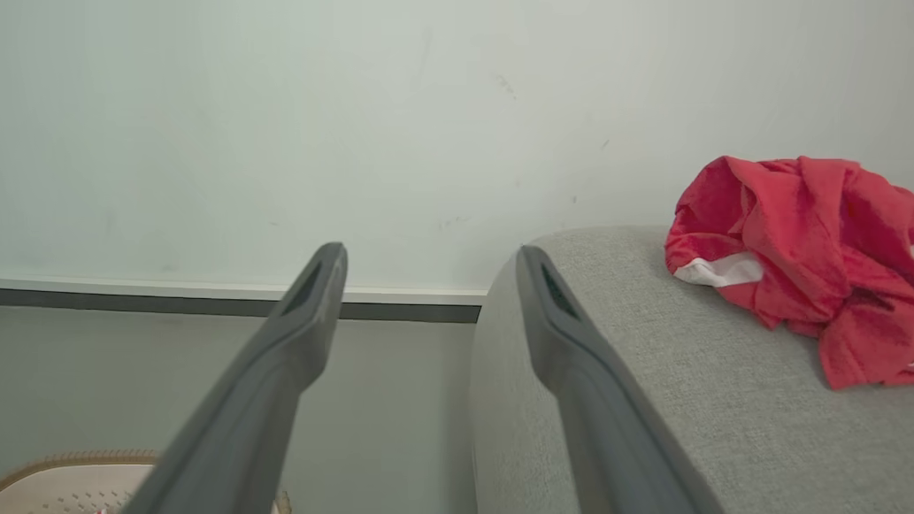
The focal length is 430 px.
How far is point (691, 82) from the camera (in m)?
0.589
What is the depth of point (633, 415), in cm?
6.4
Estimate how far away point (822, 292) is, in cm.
24.0
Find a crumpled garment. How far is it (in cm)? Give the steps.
Pixel: (826, 266)
Endpoints: (808, 336), (902, 188)
Size in the image = sqrt((902 - 808)^2 + (336 - 188)^2) = 175 px
Physical size: about 10.3 cm
Depth = focal length * physical size / size in the image = 430 * 10.3 / 175 = 25.3 cm
